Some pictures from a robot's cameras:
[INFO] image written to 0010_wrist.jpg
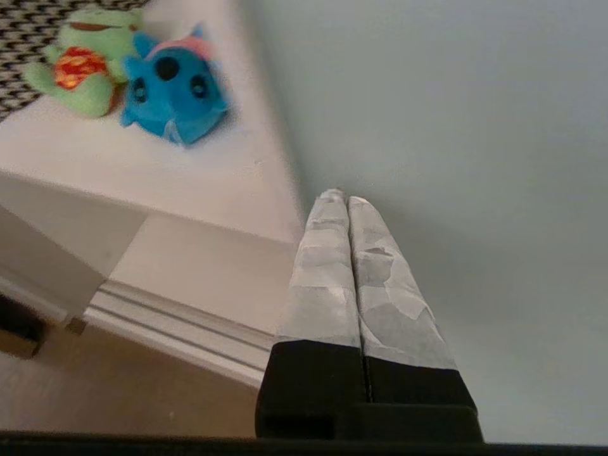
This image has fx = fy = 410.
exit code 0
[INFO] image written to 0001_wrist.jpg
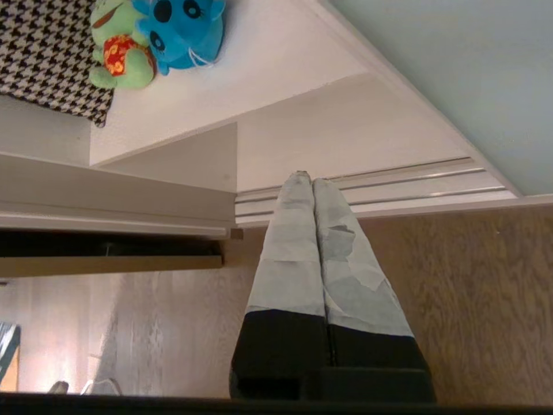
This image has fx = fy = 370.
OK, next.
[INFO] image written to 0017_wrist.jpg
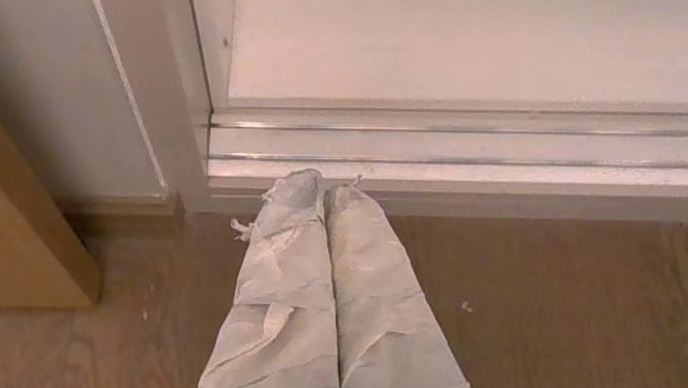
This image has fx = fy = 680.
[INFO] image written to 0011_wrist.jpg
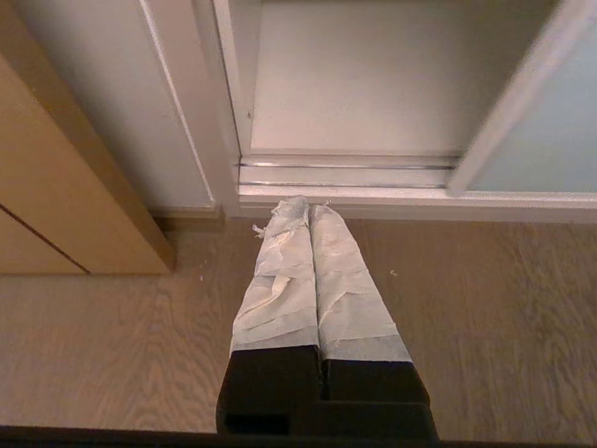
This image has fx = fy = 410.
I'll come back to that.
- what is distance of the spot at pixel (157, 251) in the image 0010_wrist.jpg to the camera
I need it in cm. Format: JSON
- {"answer_cm": 102.1}
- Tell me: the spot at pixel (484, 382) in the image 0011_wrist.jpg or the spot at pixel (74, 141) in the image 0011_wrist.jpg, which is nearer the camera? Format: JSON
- {"answer": "spot at pixel (74, 141) in the image 0011_wrist.jpg"}
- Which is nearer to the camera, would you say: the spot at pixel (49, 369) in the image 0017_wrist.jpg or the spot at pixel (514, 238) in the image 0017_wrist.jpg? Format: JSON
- {"answer": "spot at pixel (49, 369) in the image 0017_wrist.jpg"}
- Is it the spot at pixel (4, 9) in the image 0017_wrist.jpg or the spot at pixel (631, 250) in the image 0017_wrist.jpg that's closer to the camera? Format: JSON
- {"answer": "spot at pixel (4, 9) in the image 0017_wrist.jpg"}
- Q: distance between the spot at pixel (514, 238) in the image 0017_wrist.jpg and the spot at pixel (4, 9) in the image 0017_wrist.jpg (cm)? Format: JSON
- {"answer_cm": 58.8}
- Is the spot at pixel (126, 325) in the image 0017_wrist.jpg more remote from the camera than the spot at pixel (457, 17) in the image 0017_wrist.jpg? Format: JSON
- {"answer": false}
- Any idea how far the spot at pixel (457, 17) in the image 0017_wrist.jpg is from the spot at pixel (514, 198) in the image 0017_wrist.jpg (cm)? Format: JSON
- {"answer_cm": 23.7}
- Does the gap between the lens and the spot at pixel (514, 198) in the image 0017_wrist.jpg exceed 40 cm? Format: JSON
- {"answer": true}
